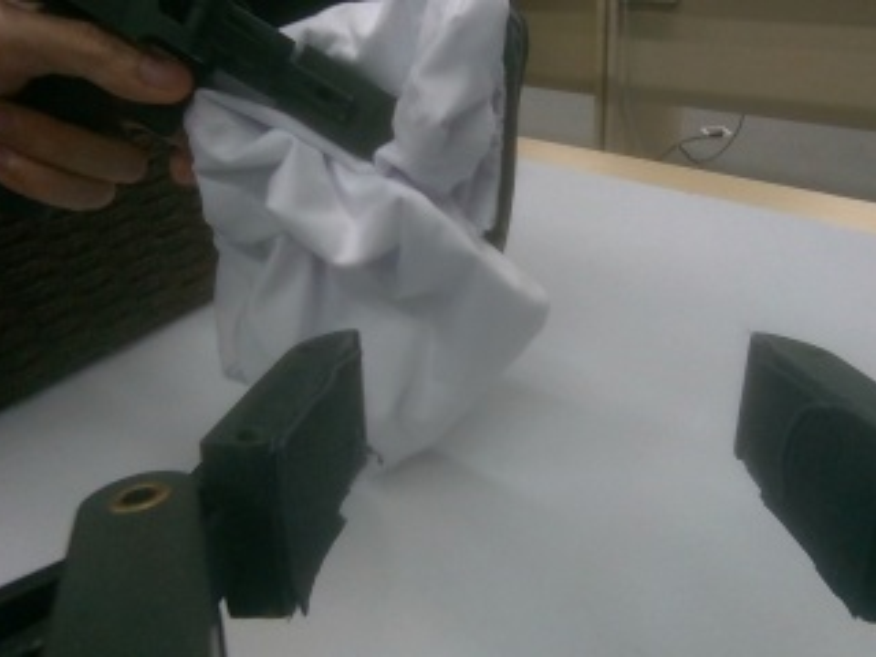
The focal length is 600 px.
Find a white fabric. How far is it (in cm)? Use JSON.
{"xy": [354, 253], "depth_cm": 19.8}
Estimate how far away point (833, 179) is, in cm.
224.3
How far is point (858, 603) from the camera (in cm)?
7.2
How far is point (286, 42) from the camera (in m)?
0.190
